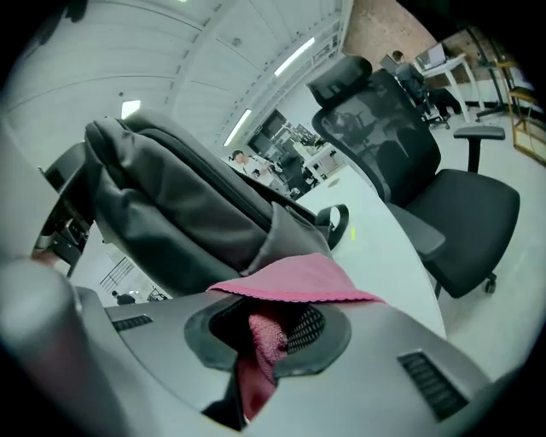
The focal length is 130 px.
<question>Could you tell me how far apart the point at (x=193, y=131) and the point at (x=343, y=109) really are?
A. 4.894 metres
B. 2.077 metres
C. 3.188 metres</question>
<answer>C.</answer>
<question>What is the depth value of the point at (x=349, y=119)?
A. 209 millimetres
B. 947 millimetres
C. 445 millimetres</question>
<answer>C.</answer>
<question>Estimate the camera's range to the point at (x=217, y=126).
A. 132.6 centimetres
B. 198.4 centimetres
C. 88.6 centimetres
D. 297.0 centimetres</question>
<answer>D.</answer>
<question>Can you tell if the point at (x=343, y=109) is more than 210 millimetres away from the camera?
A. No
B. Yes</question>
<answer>B.</answer>
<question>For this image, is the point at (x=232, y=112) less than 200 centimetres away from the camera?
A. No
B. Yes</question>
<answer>A.</answer>
